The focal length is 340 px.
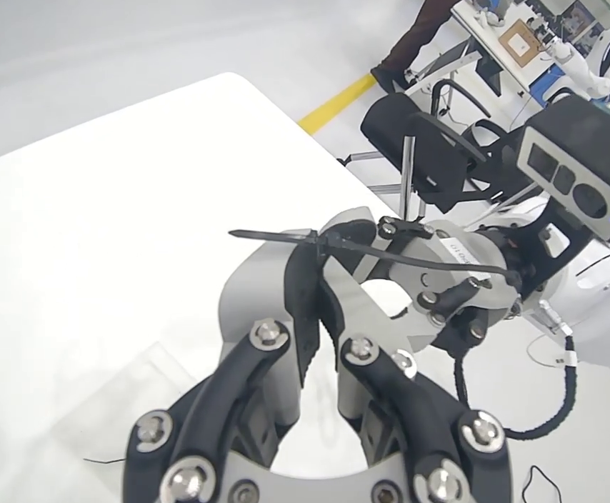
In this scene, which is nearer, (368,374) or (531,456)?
(368,374)

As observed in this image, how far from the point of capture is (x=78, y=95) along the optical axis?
1.259m

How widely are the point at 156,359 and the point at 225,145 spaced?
1.057 feet

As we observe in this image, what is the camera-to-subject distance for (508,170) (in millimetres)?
1213

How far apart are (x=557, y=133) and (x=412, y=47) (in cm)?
285.6

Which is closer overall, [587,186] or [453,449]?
[453,449]

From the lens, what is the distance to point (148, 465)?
67 mm

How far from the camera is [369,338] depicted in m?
0.088

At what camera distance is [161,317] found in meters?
0.340

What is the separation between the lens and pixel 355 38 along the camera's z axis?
308.9 centimetres

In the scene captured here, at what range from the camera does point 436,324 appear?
0.593ft

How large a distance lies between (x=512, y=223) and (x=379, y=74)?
9.733 ft

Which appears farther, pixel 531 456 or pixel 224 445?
pixel 531 456

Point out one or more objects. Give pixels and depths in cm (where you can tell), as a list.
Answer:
- thin black zip tie (271, 233)
- clear plastic sheet (136, 393)
- black office chair (422, 151): 117.3 cm

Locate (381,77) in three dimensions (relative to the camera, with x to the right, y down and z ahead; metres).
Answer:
(0.628, -1.440, 2.802)

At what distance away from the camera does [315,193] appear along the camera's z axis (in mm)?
561

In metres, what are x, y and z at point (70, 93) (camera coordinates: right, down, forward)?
(-0.864, -0.581, 1.242)

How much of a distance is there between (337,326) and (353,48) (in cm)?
338.7
